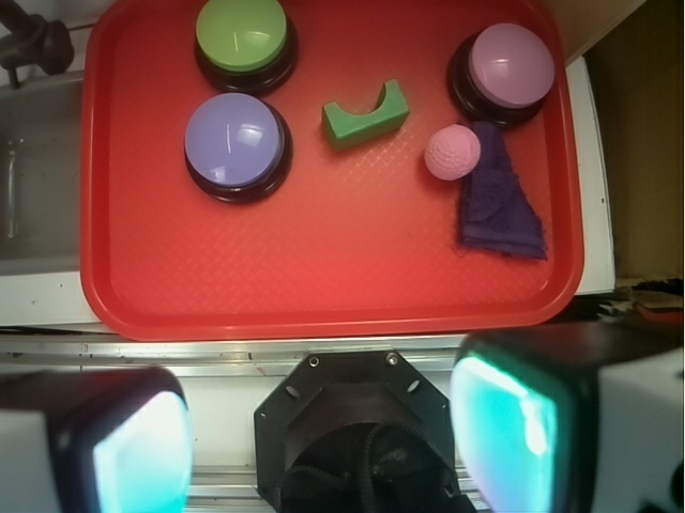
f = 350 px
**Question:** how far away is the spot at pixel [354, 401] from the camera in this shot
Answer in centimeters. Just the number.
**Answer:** 23.7

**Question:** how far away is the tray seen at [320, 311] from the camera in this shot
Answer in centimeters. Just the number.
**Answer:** 29.4

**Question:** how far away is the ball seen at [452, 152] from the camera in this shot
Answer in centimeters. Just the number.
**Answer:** 26.2

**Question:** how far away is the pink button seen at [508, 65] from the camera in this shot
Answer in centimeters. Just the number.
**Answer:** 26.1

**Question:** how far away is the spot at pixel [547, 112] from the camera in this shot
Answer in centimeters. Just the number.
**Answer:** 29.1

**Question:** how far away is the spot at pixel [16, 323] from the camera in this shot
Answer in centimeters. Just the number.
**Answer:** 29.1

